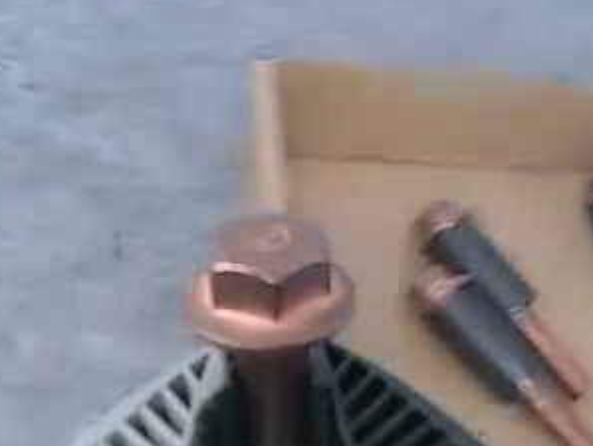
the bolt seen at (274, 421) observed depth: 0.120 m
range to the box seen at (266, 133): 0.280 m
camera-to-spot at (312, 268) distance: 0.108 m
